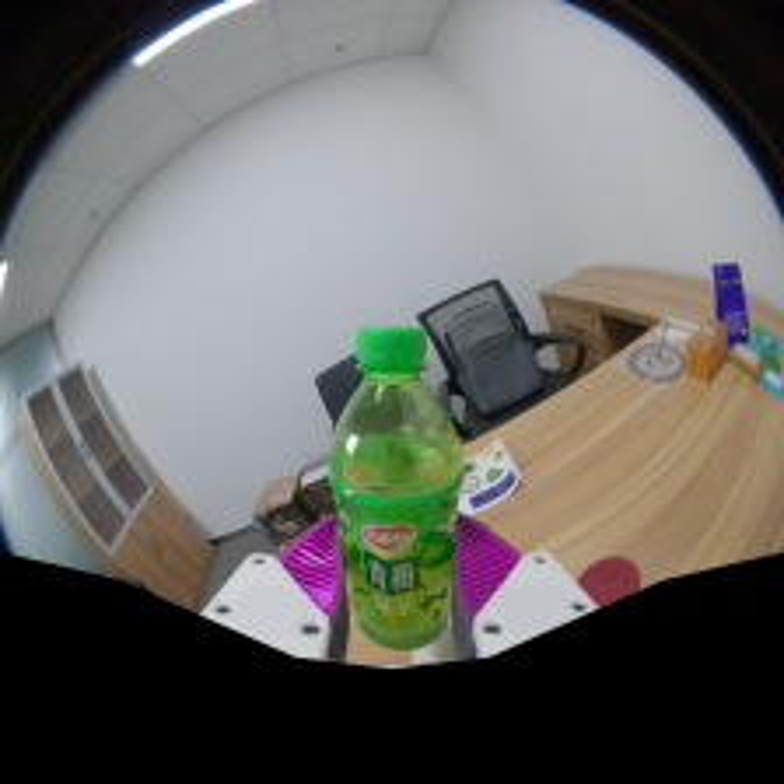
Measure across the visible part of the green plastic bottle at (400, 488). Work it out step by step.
Physical size: about 4.2 cm
Edge pixels: (334, 488), (460, 488)
Size in the image = 460 - 334 = 126 px
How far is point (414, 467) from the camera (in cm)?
9.1
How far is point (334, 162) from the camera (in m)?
1.24
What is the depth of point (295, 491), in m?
0.47
